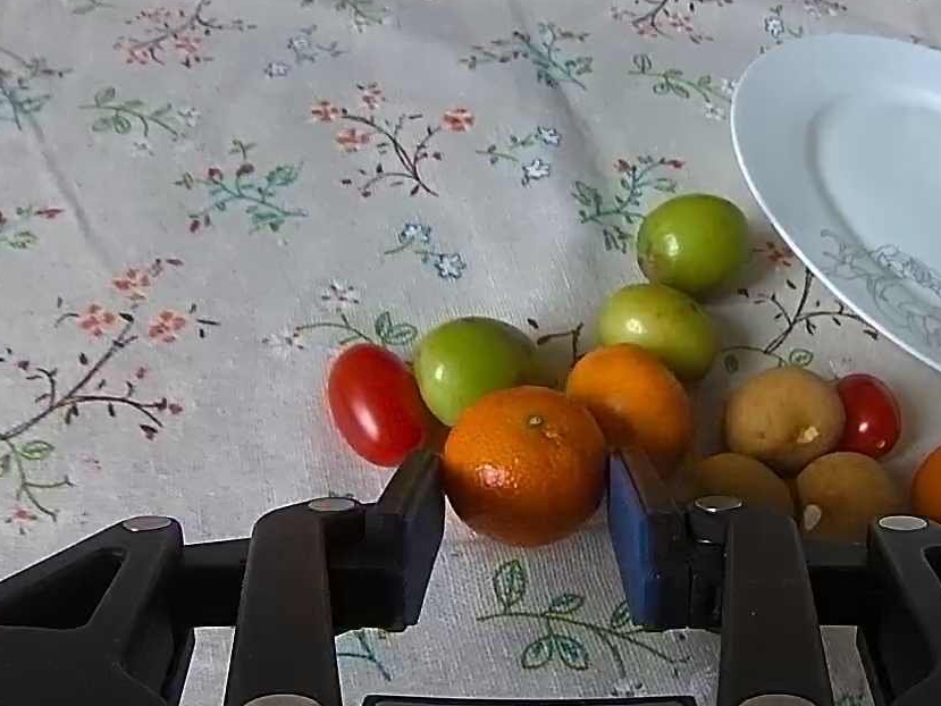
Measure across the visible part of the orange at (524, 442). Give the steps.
Actual size ≈ 3.0 cm
Edges: (524, 385), (524, 546)
Size in pixels = 546 - 385 = 161 px
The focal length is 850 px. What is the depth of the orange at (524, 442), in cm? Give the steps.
Distance from the camera = focal length × actual size / size in pixels = 850 × 3.0 / 161 = 15.8 cm
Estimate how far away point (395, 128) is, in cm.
27.6
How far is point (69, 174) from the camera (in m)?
0.240
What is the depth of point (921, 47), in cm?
35.1
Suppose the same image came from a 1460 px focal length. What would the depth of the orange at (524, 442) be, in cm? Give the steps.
Distance from the camera = focal length × actual size / size in pixels = 1460 × 3.0 / 161 = 27.2 cm
